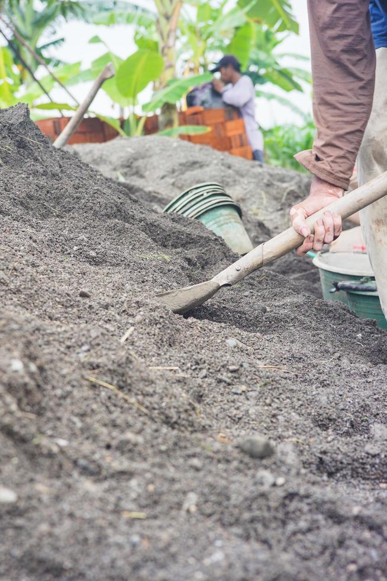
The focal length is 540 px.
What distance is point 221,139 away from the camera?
877 centimetres

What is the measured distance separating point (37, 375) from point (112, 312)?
64 cm

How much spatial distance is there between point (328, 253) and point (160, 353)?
1963mm

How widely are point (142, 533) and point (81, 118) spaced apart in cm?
331

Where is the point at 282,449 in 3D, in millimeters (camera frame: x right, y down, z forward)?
(255, 455, 1556)

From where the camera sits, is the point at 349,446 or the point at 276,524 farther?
the point at 349,446

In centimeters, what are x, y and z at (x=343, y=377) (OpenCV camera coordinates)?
(58, 34, 210)

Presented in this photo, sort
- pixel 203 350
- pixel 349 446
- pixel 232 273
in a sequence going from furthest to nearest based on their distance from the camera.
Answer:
pixel 232 273
pixel 203 350
pixel 349 446

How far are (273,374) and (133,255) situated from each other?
3.33 feet

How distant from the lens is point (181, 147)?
6539 mm

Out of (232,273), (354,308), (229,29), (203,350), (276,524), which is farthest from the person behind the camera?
(229,29)

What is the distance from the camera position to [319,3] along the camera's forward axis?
221 cm

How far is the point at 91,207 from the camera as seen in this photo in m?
2.83

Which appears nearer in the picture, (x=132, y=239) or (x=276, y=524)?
(x=276, y=524)

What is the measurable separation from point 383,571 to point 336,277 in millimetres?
2178

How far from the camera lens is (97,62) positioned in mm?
8094

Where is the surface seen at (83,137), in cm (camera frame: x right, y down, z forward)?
(-174, -242, 860)

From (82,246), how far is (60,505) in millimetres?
1541

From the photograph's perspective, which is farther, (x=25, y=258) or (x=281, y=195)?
(x=281, y=195)

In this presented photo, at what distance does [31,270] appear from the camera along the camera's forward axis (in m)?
2.10

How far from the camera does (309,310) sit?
274 cm

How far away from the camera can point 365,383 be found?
81.6 inches

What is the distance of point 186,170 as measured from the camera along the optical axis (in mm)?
5938
